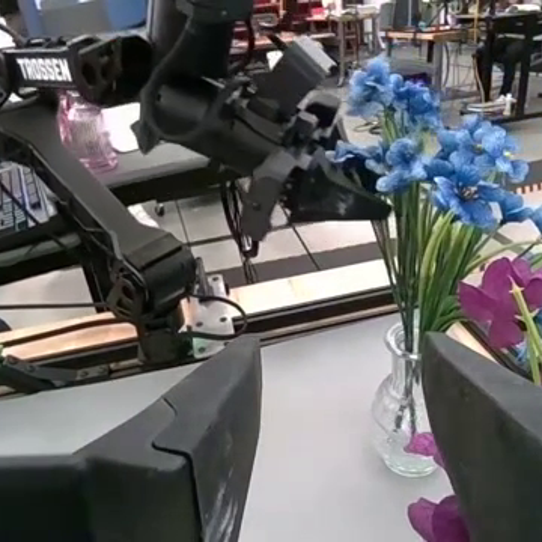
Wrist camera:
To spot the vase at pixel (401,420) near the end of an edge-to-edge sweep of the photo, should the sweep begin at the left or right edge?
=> Left.
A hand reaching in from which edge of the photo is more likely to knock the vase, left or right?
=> Right.
